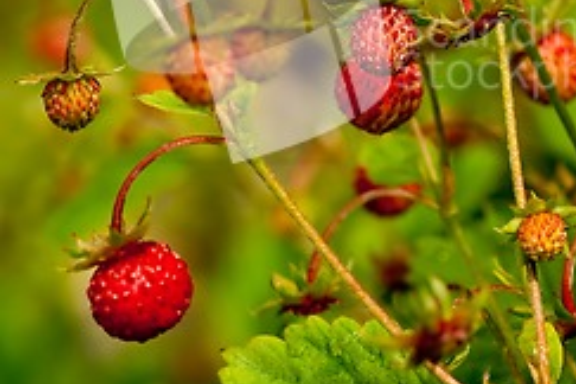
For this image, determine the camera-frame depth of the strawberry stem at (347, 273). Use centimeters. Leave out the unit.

27.3

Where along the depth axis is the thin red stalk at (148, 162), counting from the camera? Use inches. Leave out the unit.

10.9

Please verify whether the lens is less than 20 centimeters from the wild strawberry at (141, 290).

No.

